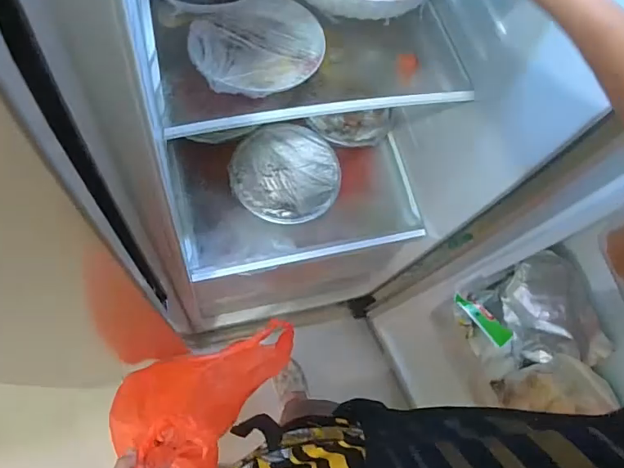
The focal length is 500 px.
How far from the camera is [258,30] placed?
0.616m

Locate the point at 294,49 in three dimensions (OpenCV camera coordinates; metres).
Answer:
(-0.020, -0.239, 0.617)

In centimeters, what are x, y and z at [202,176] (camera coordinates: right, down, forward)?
(-19.3, -10.3, 87.7)

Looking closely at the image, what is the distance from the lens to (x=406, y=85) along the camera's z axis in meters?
0.813

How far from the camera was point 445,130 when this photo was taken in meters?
0.796

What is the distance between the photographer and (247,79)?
22.86 inches

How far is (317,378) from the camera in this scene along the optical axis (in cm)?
137.7

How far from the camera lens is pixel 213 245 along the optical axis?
0.893 meters

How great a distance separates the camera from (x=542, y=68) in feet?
1.793

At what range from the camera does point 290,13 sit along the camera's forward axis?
649mm

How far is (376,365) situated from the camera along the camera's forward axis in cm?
136.7
